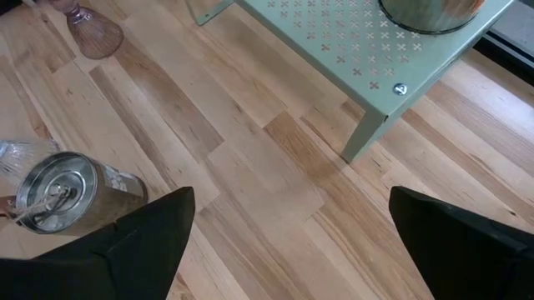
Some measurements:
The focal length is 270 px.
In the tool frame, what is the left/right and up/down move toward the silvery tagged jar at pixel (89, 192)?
Left: 17.5 centimeters, down: 6.5 centimeters.
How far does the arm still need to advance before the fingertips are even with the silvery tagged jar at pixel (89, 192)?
11.6 centimeters.
